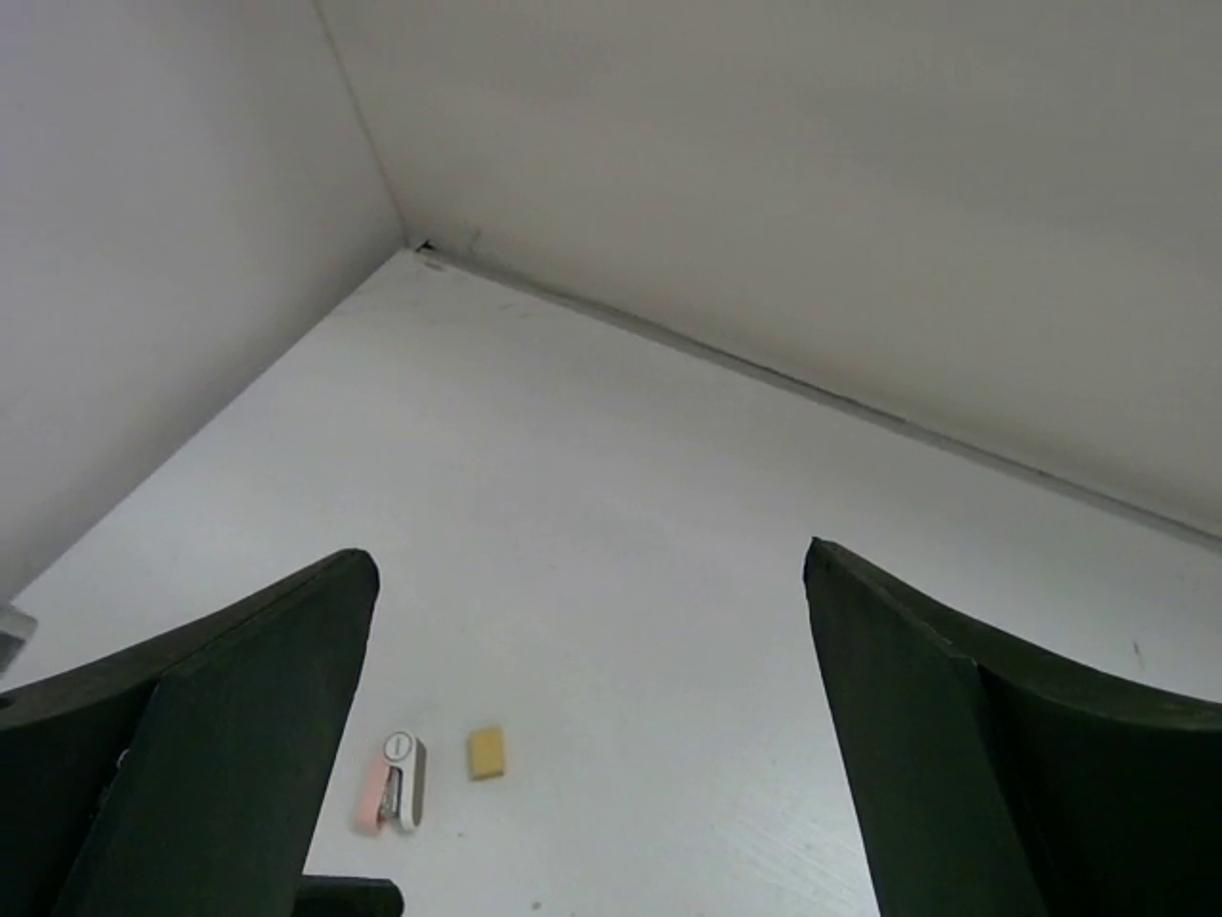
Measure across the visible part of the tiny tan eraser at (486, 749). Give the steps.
Physical size ~ 3.4 cm
Opposite edges: (485, 729), (488, 778)
Apparent size = sqrt((488 - 485)**2 + (778 - 729)**2) = 49 px
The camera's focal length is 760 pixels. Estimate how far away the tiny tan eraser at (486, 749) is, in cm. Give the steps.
Distance = focal length * physical size / apparent size = 760 * 3.4 / 49 = 52.7 cm
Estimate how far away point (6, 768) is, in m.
0.061
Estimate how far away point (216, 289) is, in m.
0.757
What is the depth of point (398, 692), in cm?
57.9
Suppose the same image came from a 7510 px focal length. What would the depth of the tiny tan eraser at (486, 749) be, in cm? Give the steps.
Distance = focal length * physical size / apparent size = 7510 * 3.4 / 49 = 521.1 cm
